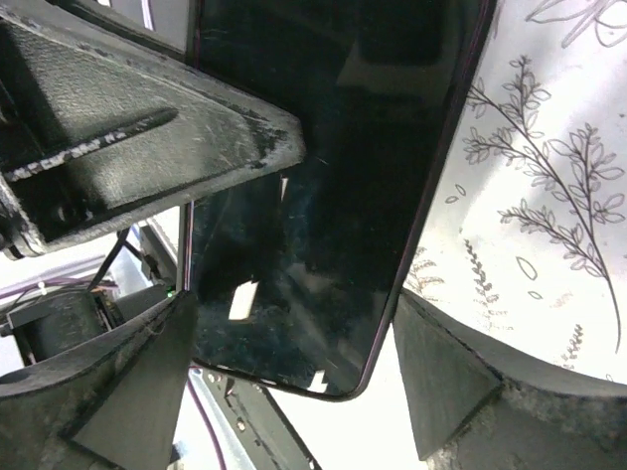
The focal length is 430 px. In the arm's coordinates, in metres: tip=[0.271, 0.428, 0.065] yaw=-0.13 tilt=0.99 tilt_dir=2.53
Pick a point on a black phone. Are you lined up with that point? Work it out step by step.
Black phone: pixel (298, 240)
Spot straight below the gripper: (292, 296)
Gap right in the image ≈ 0.007 m
Gap up in the image ≈ 0.025 m
Image right, in the arm's axes = (cos(yaw), sin(yaw)) = (cos(-0.13), sin(-0.13)) = (0.992, -0.130)
Image up, in the arm's axes = (-sin(yaw), cos(yaw)) = (0.130, 0.992)
Move = gap right × image right + gap up × image up = 0.007 × (0.992, -0.130) + 0.025 × (0.130, 0.992) = (0.010, 0.024) m
New position = tip + move = (0.271, 0.428) + (0.010, 0.024) = (0.281, 0.452) m
Length of the move = √(0.010² + 0.024²) = 0.026 m
Lined up (within 0.02 m)? 0.026 ≥ 0.02, so no
